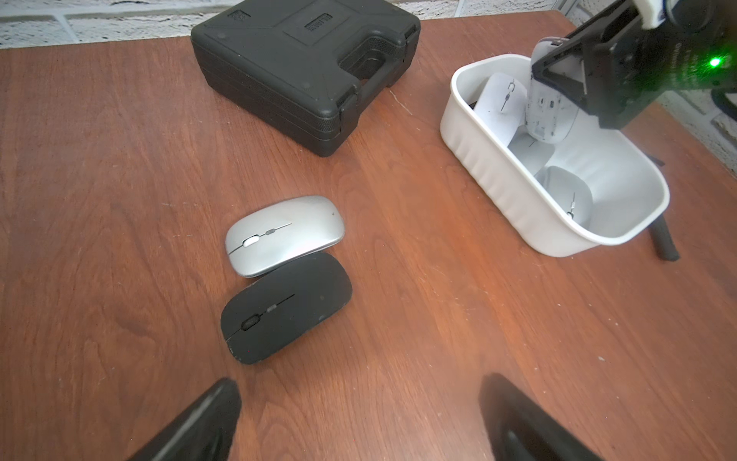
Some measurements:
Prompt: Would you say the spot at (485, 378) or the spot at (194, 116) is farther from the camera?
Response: The spot at (194, 116).

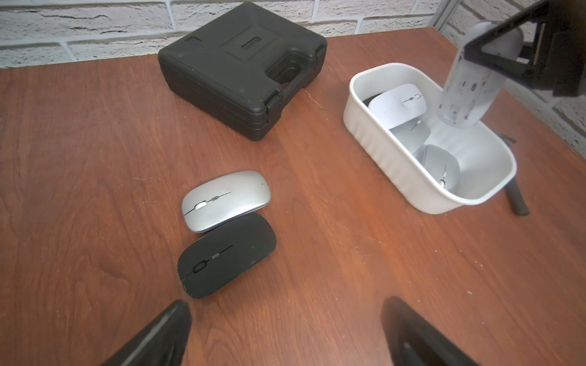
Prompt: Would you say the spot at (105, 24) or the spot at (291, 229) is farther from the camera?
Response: The spot at (105, 24).

